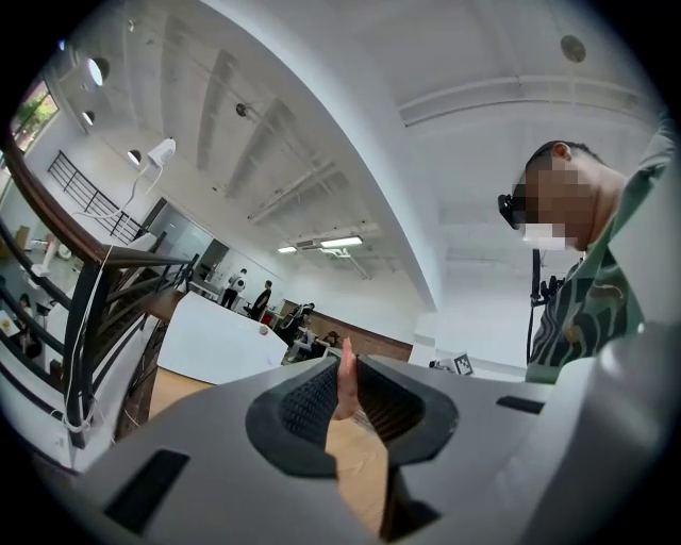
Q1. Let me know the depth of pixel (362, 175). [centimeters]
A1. 101

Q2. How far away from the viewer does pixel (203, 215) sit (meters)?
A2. 4.38

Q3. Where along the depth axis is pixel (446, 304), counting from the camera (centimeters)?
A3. 275

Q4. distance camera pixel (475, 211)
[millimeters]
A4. 1937

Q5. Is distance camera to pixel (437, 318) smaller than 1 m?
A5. no

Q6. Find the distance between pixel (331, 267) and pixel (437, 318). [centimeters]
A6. 367

